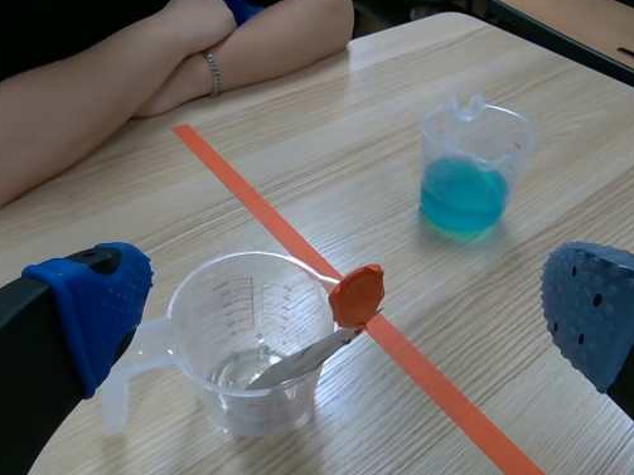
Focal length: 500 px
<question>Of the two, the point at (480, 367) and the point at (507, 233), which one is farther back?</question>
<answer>The point at (507, 233)</answer>
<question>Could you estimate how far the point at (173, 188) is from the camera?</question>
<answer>470 millimetres</answer>
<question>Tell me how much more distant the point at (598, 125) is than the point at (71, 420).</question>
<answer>283 millimetres</answer>
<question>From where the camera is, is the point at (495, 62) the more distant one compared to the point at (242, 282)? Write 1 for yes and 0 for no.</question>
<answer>1</answer>
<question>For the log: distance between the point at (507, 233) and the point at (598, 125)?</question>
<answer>252 millimetres</answer>
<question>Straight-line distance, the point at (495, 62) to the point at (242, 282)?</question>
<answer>558 millimetres</answer>
